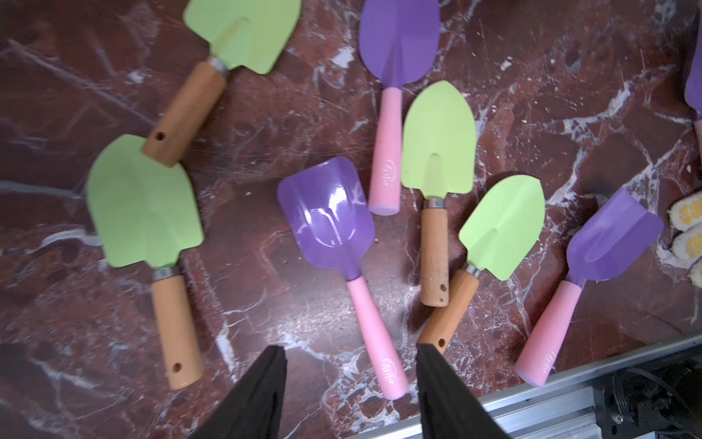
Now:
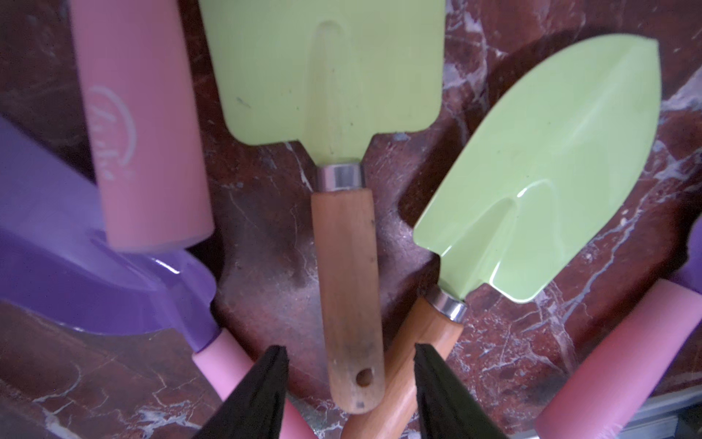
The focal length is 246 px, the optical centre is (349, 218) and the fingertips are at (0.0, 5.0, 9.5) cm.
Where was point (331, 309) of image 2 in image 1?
[430, 253]
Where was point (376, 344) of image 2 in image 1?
[446, 275]
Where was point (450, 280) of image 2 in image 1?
[472, 260]
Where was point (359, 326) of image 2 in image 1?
[442, 262]
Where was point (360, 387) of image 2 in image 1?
[442, 291]
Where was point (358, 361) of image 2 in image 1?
[441, 278]
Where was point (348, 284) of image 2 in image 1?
[438, 244]
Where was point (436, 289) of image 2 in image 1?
[466, 264]
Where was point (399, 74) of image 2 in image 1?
[458, 173]
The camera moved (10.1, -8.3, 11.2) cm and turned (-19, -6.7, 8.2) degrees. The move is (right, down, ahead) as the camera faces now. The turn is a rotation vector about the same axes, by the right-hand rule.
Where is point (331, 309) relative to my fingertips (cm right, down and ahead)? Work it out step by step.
Match in image 1: (430, 253)
Lens distortion: small
Corrected for the turn = (430, 253) rotated by (19, 6.7, -8.2) degrees = (464, 155)
Shift in y = 155 - 309 = -154 px
Pixels from centre = 155 - 218 = -63 px
Depth = (focal length * move down - pixels from centre * move ahead) / shift = (246 * (-8.3) - (-63) * 11.2) / (-154) = (-2041.8 - (-705.6)) / (-154) = -1336.2 / (-154) = 8.7 cm
Right of the camera ~ -0.6 cm
Down from the camera ~ 3.0 cm
From the fingertips = (right, down, depth) - fingertips = (-0.6, 3.0, 8.7) - (0.0, 5.0, 9.5) = (-0.6, -2.0, -0.8) cm
If I closed now, would that point be between the fingertips? no
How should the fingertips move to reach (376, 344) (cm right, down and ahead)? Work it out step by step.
Match in image 1: (446, 275)
Lens distortion: small
Corrected for the turn = (446, 275) rotated by (19, 6.7, -8.2) degrees = (481, 176)
Shift in y = 176 - 344 = -168 px
Pixels from centre = 176 - 218 = -42 px
Depth = (focal length * move down - pixels from centre * move ahead) / shift = (246 * (-8.3) - (-42) * 11.2) / (-168) = (-2041.8 - (-470.4)) / (-168) = -1571.4 / (-168) = 9.4 cm
Right of the camera ~ 1.0 cm
Down from the camera ~ 4.5 cm
From the fingertips = (right, down, depth) - fingertips = (1.0, 4.5, 9.4) - (0.0, 5.0, 9.5) = (1.0, -0.5, -0.1) cm
If I closed now, would that point be between the fingertips? yes
